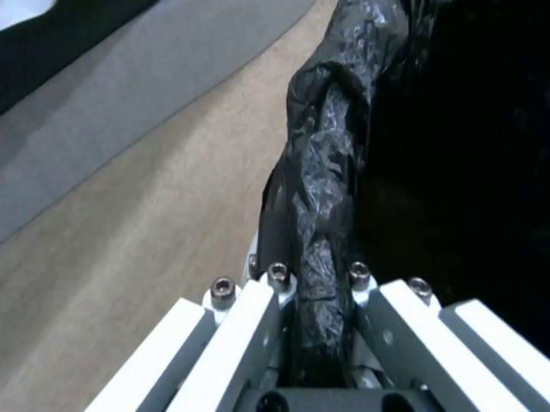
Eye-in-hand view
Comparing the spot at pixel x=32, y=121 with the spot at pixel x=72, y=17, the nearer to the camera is the spot at pixel x=72, y=17.
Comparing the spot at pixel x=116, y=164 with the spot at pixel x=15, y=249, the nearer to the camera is the spot at pixel x=15, y=249.
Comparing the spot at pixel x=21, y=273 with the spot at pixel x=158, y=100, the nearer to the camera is the spot at pixel x=21, y=273.
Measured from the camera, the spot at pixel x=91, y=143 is forty-six centimetres away.
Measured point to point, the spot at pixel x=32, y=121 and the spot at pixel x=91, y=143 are nine centimetres apart.
